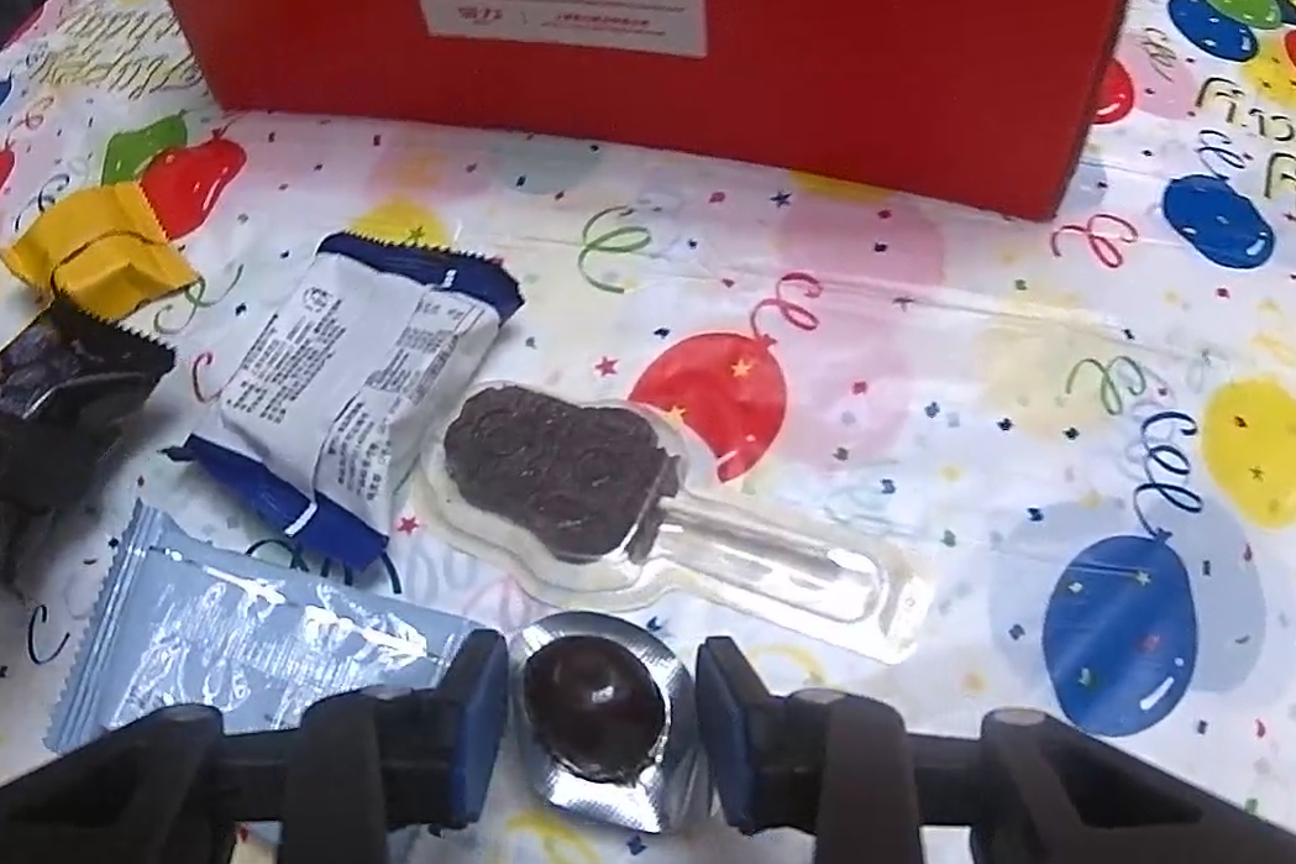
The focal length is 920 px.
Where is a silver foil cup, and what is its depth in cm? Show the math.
Location: (594, 700)
Edges: (593, 613), (621, 829)
Size in pixels = √((621 − 593)² + (829 − 613)²) = 218 px
Physical size ≈ 3.8 cm
Distance = focal length × physical size ÷ size in pixels = 920 × 3.8 ÷ 218 = 16.0 cm
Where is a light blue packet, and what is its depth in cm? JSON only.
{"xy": [255, 663], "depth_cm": 16.5}
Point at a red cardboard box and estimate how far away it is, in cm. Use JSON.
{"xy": [625, 8], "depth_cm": 21.5}
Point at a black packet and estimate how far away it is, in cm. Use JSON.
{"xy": [69, 360], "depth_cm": 20.2}
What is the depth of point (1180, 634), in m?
0.170
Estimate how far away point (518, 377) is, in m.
0.223
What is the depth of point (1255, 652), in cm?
16.5
